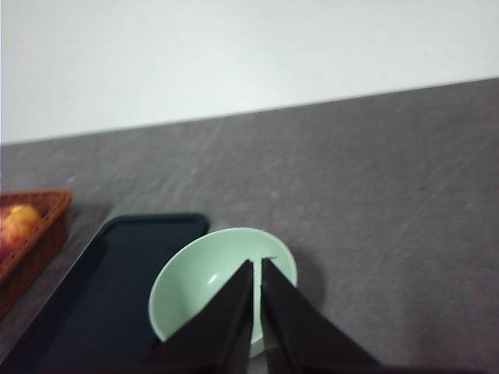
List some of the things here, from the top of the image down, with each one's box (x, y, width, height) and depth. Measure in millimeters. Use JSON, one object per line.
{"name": "brown basket", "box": [0, 189, 72, 130], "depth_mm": 421}
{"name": "red yellow fruit", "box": [0, 204, 42, 57], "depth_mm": 455}
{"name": "black tray", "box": [0, 213, 208, 159], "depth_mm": 386}

